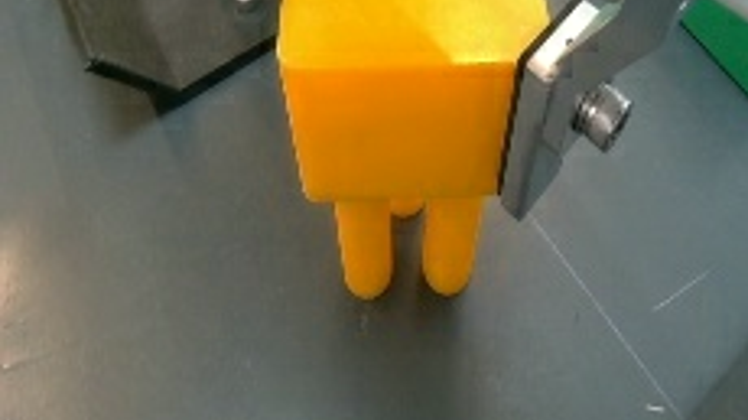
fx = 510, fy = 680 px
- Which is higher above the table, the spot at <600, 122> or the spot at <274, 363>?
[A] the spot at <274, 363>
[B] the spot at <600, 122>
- B
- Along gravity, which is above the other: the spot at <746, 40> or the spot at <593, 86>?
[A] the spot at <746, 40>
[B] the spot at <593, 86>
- B
